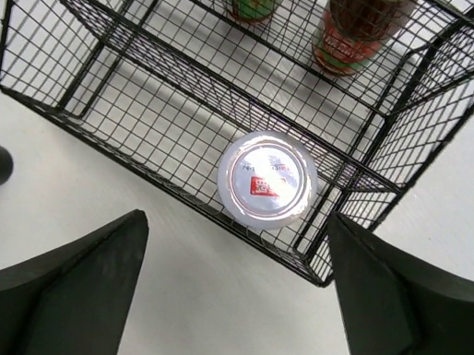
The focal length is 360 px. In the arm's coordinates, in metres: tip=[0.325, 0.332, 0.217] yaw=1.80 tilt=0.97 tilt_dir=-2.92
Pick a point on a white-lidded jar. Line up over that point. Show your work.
White-lidded jar: pixel (266, 178)
Spot straight below the gripper: (241, 217)
Error right in the image: about 0.016 m
Error up in the image: about 0.023 m
Image right, in the arm's axes = (cos(yaw), sin(yaw)) = (cos(1.80), sin(1.80)) = (-0.227, 0.974)
Image up, in the arm's axes = (-sin(yaw), cos(yaw)) = (-0.974, -0.227)
Move = error right * image right + error up * image up = 0.016 * (-0.227, 0.974) + 0.023 * (-0.974, -0.227) = (-0.026, 0.010) m
New position = tip + move = (0.325, 0.332) + (-0.026, 0.010) = (0.299, 0.342) m
Distance to move = sqrt((-0.026)^2 + 0.010^2) = 0.028 m
Already lined up (within 0.02 m)? 0.028 >= 0.02, so no
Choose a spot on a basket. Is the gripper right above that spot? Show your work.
Basket: pixel (195, 67)
Spot straight below the gripper: (241, 217)
Error right in the image: about -0.026 m
Error up in the image: about 0.085 m
Image right, in the arm's axes = (cos(yaw), sin(yaw)) = (cos(1.80), sin(1.80)) = (-0.227, 0.974)
Image up, in the arm's axes = (-sin(yaw), cos(yaw)) = (-0.974, -0.227)
Move = error right * image right + error up * image up = -0.026 * (-0.227, 0.974) + 0.085 * (-0.974, -0.227) = (-0.077, -0.045) m
New position = tip + move = (0.325, 0.332) + (-0.077, -0.045) = (0.248, 0.287) m
Distance to move = sqrt((-0.077)^2 + (-0.045)^2) = 0.089 m
Lined up (within 0.02 m)? 0.089 >= 0.02, so no
